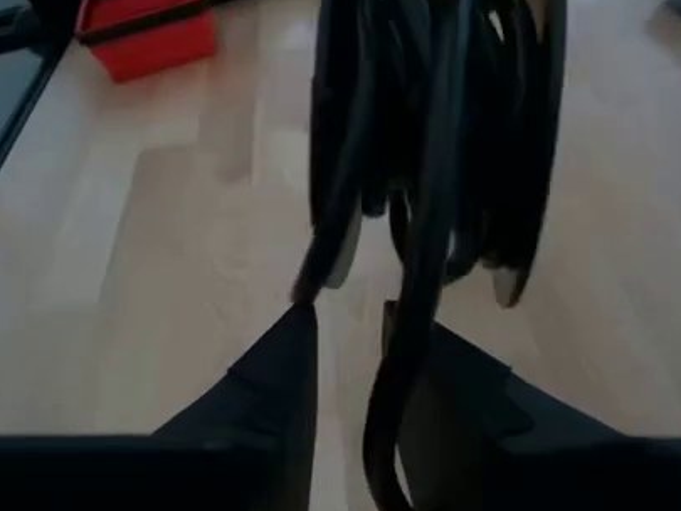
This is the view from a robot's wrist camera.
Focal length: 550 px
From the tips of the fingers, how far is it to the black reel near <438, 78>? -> 0.051 m
